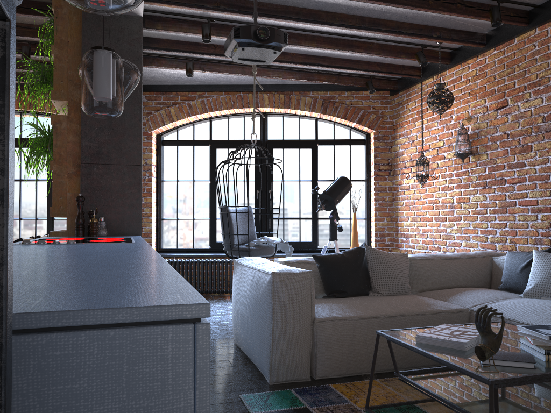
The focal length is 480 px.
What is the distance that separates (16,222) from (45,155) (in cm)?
4041

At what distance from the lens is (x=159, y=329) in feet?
1.81

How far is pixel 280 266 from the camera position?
2952 mm

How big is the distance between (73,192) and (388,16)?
2.99 meters

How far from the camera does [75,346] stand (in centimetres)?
52

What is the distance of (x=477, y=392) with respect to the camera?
206 cm

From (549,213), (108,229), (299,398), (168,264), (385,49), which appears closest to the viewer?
(168,264)

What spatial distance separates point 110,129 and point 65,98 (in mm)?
415

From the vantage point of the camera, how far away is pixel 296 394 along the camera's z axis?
8.38ft

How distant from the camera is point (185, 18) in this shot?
420 centimetres

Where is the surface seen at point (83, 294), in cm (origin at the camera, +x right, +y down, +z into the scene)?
(-26, 11, 64)

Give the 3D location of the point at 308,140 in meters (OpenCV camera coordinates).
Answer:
(0.44, -0.94, 6.51)

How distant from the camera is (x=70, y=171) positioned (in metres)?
3.40

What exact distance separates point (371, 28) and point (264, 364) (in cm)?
300

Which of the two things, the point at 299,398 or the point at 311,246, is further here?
the point at 311,246

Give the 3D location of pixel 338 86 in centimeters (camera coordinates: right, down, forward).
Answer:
(82, -160, 621)

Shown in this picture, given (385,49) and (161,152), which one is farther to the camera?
(161,152)

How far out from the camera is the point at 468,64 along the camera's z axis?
4.85m

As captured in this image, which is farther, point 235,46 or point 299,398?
point 235,46

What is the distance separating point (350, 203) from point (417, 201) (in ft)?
3.46

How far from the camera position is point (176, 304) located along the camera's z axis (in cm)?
56

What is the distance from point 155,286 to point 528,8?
14.5 ft

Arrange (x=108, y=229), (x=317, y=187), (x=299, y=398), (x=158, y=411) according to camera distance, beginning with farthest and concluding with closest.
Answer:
(x=317, y=187), (x=108, y=229), (x=299, y=398), (x=158, y=411)
